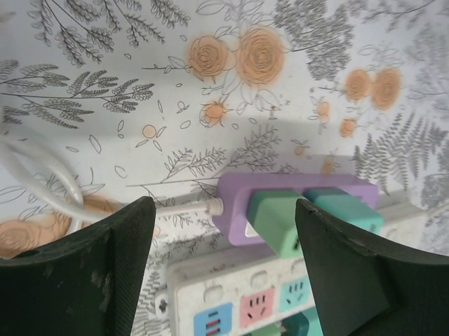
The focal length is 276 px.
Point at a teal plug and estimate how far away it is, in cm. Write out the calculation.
Pixel: (343, 206)
Edges: (309, 190), (382, 223)
Span in pixels = √((382 − 309)² + (223 − 190)²) = 80 px
Actual span ≈ 5.6 cm
Depth = focal length × actual span ÷ span in pixels = 276 × 5.6 ÷ 80 = 19.3 cm
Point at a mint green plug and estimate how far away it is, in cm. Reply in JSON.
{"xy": [273, 220], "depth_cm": 17.4}
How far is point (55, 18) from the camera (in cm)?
14.8
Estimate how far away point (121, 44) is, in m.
0.165
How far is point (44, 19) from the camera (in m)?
0.147
